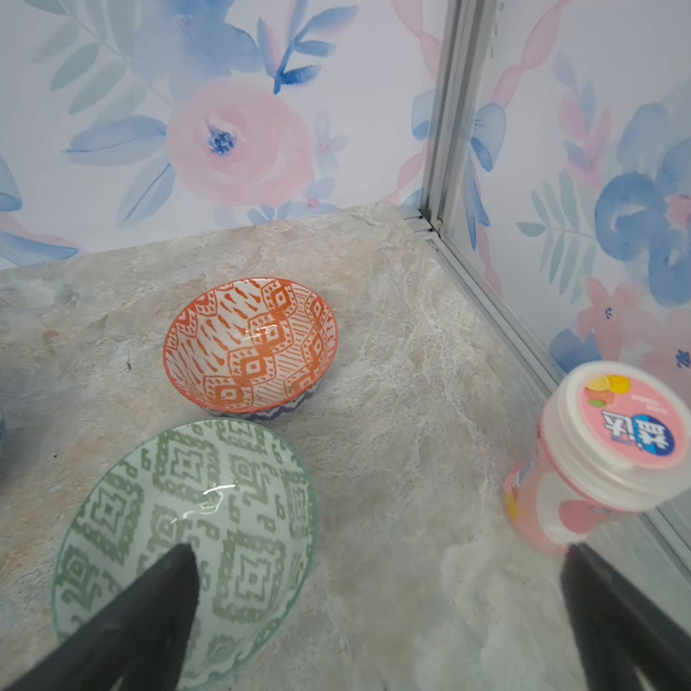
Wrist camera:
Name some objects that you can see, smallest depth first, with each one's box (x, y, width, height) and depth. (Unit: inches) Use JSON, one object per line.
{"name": "green patterned bowl", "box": [52, 419, 265, 271], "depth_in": 9.5}
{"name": "orange patterned bowl", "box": [163, 278, 176, 142], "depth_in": 12.5}

